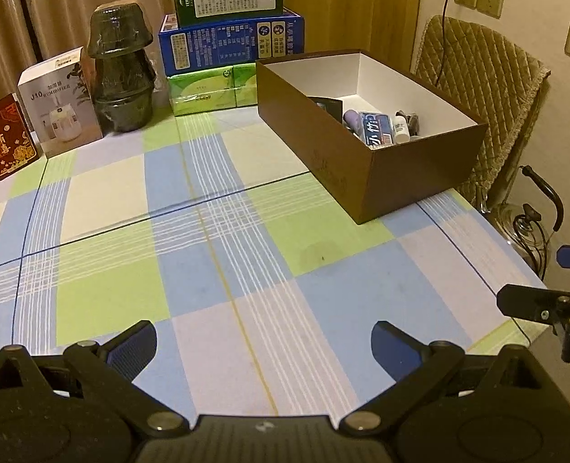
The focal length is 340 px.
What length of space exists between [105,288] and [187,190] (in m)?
0.195

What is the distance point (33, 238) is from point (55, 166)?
19.8 centimetres

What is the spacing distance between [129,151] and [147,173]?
9.5 cm

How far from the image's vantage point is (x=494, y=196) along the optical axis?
838 millimetres

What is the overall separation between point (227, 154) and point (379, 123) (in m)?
0.267

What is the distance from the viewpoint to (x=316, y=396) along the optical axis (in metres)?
0.290

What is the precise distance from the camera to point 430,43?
85.4cm

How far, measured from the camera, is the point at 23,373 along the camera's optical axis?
0.060 meters

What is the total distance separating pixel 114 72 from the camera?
1.716 ft

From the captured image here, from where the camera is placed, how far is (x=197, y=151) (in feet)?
1.862

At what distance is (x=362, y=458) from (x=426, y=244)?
16.32 inches

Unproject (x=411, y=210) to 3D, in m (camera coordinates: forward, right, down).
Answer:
(0.470, 0.185, -0.032)

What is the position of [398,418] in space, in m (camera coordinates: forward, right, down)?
(0.060, 0.024, 0.039)

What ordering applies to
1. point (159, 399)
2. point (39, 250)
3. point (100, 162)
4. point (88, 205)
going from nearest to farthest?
point (159, 399), point (39, 250), point (88, 205), point (100, 162)

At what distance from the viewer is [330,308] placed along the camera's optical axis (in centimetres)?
36.0

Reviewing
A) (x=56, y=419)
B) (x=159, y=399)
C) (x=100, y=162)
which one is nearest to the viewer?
(x=56, y=419)

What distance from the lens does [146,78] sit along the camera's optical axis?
57.3cm

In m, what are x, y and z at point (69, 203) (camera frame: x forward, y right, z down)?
(0.477, -0.356, -0.049)

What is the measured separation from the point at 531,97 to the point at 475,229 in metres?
0.498

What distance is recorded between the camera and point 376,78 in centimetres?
64.1

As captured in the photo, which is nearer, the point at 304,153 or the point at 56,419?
the point at 56,419

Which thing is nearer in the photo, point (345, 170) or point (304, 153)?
point (345, 170)
